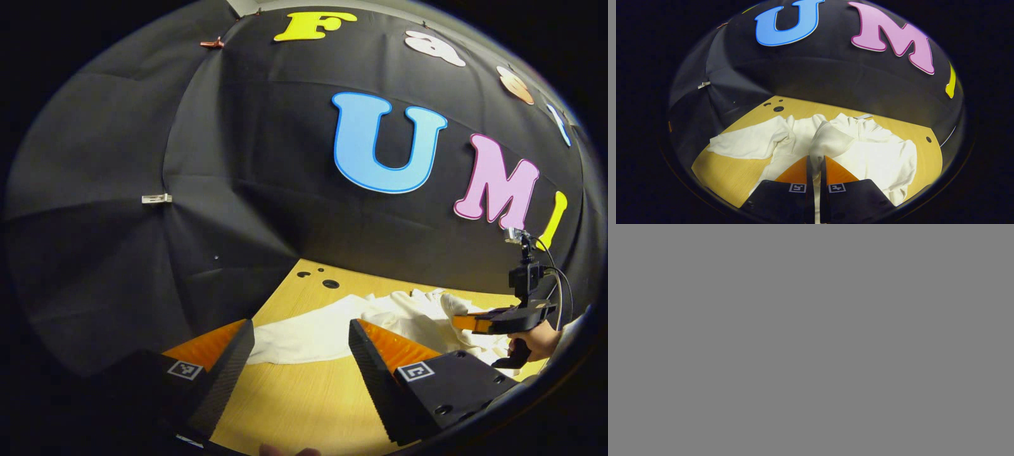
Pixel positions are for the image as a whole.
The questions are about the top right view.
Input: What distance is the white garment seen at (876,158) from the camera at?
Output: 0.214 m
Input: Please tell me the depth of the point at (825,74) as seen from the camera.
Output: 0.360 m
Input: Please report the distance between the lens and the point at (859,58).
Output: 0.266 m
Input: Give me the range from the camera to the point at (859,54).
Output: 0.253 m
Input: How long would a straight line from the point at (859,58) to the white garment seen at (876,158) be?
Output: 0.359 m
